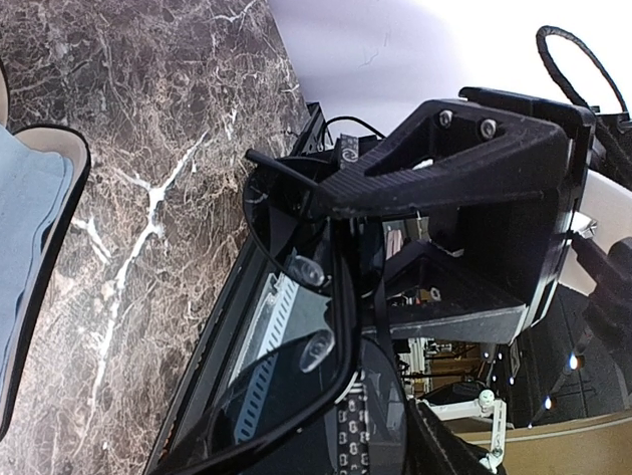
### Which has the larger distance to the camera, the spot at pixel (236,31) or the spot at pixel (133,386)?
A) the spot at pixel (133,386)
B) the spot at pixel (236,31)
B

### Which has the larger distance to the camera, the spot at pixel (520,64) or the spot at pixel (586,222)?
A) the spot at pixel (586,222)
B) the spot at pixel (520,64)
B

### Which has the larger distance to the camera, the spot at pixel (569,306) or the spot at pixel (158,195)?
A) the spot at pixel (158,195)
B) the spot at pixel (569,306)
B

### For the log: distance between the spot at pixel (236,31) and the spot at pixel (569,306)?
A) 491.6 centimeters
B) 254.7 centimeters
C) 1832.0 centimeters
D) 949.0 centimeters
A

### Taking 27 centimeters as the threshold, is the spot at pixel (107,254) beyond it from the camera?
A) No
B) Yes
A

